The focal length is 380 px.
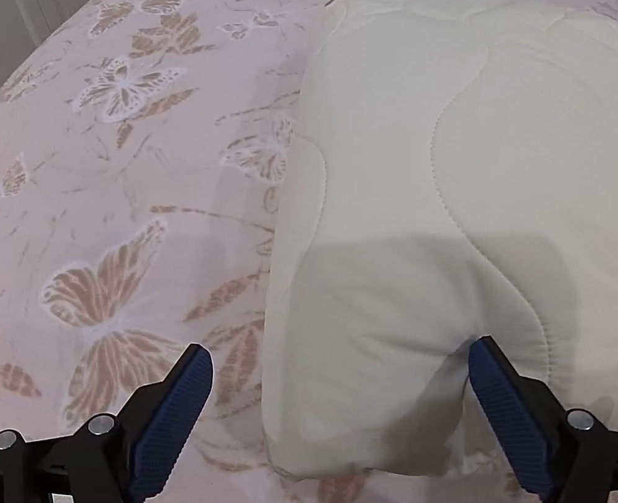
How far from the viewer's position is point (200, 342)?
0.657ft

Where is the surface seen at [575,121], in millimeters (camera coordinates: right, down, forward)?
(109, -53, 122)

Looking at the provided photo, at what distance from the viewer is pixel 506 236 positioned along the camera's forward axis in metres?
0.11

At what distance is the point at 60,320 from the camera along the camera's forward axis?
204 millimetres

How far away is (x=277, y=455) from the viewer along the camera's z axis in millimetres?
125

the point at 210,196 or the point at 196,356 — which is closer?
the point at 196,356

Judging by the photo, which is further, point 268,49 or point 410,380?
point 268,49

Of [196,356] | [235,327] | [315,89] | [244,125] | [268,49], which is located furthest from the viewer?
[268,49]

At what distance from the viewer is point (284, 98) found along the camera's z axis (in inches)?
11.74

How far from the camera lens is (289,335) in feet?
0.41

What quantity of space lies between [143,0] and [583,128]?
55.9 cm

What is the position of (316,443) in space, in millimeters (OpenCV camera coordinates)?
(2, 65, 118)

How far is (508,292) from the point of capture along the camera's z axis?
0.349 ft

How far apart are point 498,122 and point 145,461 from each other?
15.3cm

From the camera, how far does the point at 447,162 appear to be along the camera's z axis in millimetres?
121

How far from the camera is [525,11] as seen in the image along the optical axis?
15.5 cm

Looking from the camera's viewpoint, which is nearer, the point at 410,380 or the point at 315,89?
the point at 410,380

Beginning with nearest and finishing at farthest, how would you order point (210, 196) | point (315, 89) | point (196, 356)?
point (196, 356) < point (315, 89) < point (210, 196)

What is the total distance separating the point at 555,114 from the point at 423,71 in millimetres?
59

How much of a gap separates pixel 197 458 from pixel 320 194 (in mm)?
146

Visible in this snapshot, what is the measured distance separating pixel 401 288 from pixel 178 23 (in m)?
0.43

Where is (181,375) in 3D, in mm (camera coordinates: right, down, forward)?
(-35, 33, 95)

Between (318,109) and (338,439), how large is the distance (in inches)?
5.04
